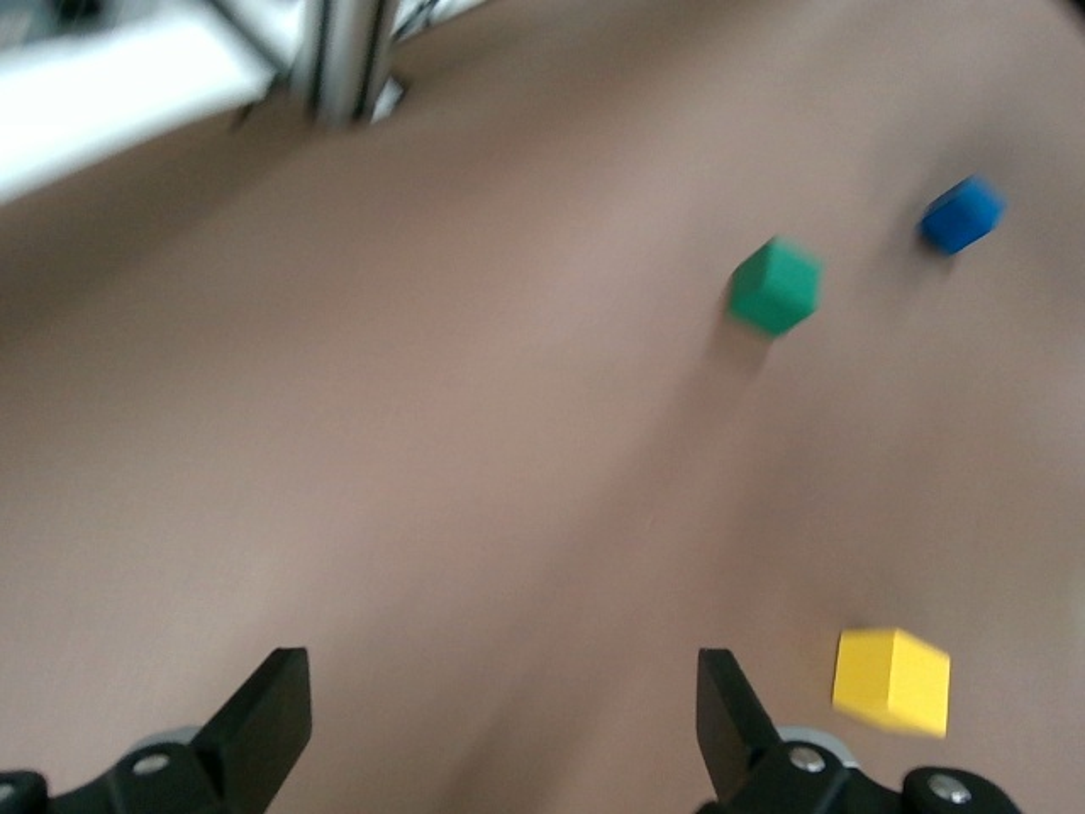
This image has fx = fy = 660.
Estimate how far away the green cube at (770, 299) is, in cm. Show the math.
Physical size ≈ 6.6 cm
Edge pixels: (756, 327), (796, 248)
Apparent size = √((796 − 756)² + (327 − 248)²) = 89 px
Depth = focal length × physical size / apparent size = 660 × 6.6 / 89 = 48.9 cm
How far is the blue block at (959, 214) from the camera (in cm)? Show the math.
Physical size ≈ 5.9 cm
Edge pixels: (944, 192), (976, 240)
Apparent size = √((976 − 944)² + (240 − 192)²) = 58 px
Depth = focal length × physical size / apparent size = 660 × 5.9 / 58 = 67.1 cm
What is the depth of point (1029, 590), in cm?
56.5
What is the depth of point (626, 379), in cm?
46.4
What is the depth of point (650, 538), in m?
0.431
